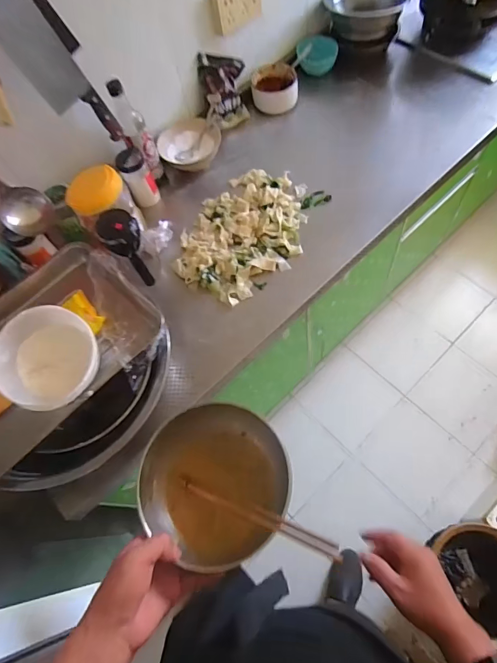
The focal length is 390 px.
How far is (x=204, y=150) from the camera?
1024 millimetres

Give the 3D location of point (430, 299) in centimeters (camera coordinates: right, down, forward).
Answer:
(81.7, -14.3, 171.3)

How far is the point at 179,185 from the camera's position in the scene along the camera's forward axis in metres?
1.09

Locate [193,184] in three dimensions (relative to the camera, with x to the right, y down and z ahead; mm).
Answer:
(-139, -384, 1051)

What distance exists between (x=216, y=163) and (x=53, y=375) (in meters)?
0.68

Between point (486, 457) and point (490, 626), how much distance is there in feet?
1.64

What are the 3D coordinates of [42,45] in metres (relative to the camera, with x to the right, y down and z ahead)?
(-0.328, -0.458, 0.669)

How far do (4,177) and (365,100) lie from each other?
95.4cm

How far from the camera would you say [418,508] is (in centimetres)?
129.7

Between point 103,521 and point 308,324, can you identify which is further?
point 308,324

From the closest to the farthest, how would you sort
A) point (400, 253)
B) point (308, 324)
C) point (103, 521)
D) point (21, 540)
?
point (21, 540)
point (103, 521)
point (308, 324)
point (400, 253)

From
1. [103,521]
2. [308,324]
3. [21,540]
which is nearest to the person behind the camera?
[21,540]

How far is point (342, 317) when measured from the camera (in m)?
1.23

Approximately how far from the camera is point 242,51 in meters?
1.00

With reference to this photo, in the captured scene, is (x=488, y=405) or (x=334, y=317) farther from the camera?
(x=488, y=405)

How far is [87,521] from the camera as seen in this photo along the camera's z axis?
0.88 m

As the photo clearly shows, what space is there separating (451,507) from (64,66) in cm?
153.8

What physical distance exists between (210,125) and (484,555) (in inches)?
55.57

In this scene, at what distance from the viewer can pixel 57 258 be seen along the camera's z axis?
2.640 ft

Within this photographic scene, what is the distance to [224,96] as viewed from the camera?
1.04 metres

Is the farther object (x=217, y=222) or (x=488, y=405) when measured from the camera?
(x=488, y=405)

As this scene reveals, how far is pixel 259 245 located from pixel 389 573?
2.218ft

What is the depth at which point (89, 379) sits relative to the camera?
0.65 metres
